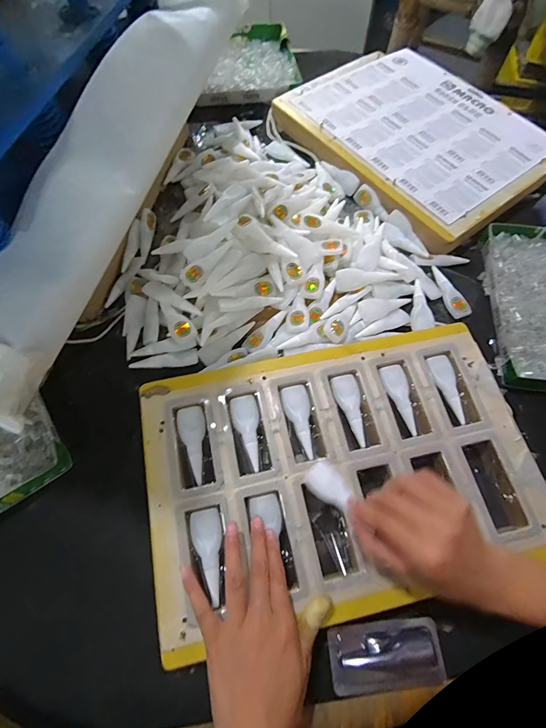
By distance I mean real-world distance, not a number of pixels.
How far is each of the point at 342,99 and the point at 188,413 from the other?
62.7cm

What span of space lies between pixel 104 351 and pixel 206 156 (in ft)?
1.225

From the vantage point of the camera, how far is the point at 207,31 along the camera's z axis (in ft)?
1.681

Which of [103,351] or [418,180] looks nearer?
[103,351]

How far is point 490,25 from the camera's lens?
1272 mm

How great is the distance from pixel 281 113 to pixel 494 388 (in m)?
0.573

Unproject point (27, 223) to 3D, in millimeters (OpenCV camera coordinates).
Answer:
(-237, -136, 350)

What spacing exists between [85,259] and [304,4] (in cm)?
224.6

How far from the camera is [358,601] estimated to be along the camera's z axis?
34.9 cm

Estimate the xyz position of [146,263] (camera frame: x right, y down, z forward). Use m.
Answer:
(-0.187, -0.148, 0.536)

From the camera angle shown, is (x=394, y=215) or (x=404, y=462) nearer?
(x=404, y=462)

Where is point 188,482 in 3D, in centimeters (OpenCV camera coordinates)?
(-9.0, 12.6, 38.7)

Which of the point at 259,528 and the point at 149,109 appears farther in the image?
the point at 149,109

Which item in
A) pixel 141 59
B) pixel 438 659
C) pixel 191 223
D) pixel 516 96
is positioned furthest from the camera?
pixel 516 96

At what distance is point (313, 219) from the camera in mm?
512

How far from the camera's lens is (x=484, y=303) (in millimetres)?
530

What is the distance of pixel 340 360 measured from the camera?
1.458 feet

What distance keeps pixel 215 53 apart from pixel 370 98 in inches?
11.48

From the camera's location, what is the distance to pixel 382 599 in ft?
1.149

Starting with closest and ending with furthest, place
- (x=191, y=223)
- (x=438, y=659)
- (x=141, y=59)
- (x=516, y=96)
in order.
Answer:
1. (x=438, y=659)
2. (x=141, y=59)
3. (x=191, y=223)
4. (x=516, y=96)

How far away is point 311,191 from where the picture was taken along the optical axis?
1.814 feet

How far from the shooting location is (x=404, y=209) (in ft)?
1.823

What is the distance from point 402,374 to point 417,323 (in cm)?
9.4
